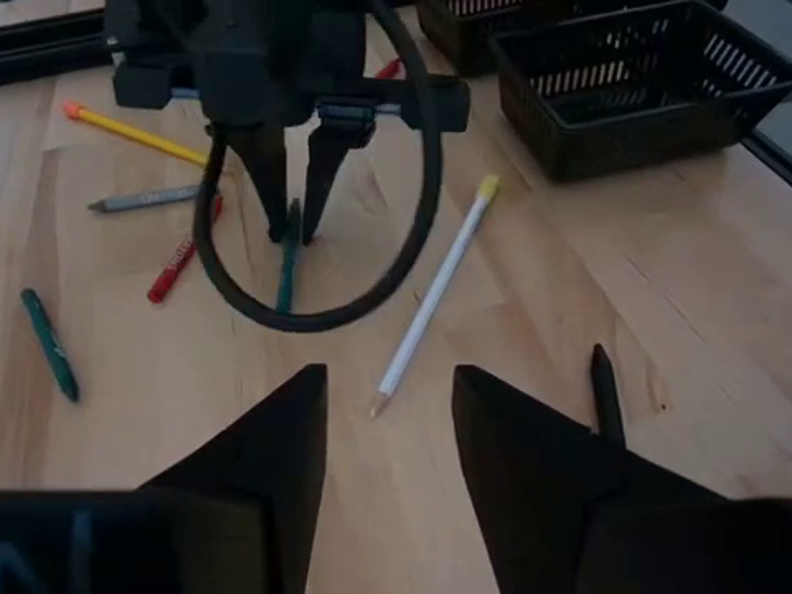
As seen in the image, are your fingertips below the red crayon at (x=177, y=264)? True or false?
True.
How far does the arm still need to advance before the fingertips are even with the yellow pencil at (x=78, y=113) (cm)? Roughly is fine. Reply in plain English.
Along the gripper's pointing direction, the yellow pencil at (x=78, y=113) lies ahead of the fingertips by 36 cm.
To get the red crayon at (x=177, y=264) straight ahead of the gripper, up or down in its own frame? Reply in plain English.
In the gripper frame, pointing straight at the red crayon at (x=177, y=264) requires the gripper to move down.
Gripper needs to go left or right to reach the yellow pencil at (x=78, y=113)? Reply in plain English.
With respect to the fingers, the yellow pencil at (x=78, y=113) is located on the left.
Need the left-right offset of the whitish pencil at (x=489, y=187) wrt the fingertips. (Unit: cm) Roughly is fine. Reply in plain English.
For the fingers to line up with the whitish pencil at (x=489, y=187), the hand should shift 8 cm to the right.
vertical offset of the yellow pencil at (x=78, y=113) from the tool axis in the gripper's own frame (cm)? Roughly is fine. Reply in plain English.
In the tool frame, the vertical correction needed to align with the yellow pencil at (x=78, y=113) is 5 cm up.
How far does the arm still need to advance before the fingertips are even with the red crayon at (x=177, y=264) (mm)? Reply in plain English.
The axial distance from the jaws to the red crayon at (x=177, y=264) is 208 mm.
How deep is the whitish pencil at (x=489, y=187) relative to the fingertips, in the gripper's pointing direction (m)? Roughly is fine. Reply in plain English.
Ignoring sideways offset, the whitish pencil at (x=489, y=187) is ahead of the fingertips along the gripper's axis by 0.25 m.
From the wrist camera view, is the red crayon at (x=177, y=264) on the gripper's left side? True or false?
true
